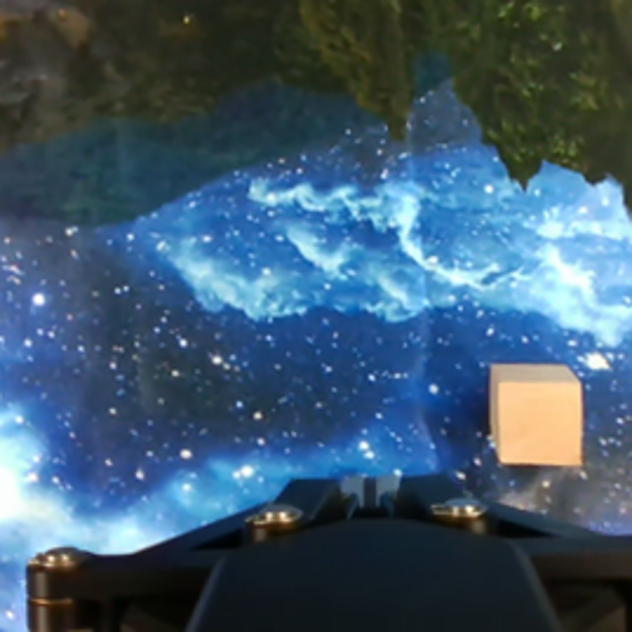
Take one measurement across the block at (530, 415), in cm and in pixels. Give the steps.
Real size ≈ 3.2 cm
Endpoints: (492, 415), (581, 415)
Apparent size = 581 − 492 = 89 px
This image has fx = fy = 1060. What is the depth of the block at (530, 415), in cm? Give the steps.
Distance = focal length × real size ÷ apparent size = 1060 × 3.2 ÷ 89 = 38.1 cm
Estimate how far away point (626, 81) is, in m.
0.394
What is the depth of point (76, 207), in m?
0.400
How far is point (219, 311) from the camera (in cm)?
40.2
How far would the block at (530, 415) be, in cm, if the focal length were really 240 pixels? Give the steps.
Distance = focal length × real size ÷ apparent size = 240 × 3.2 ÷ 89 = 8.6 cm
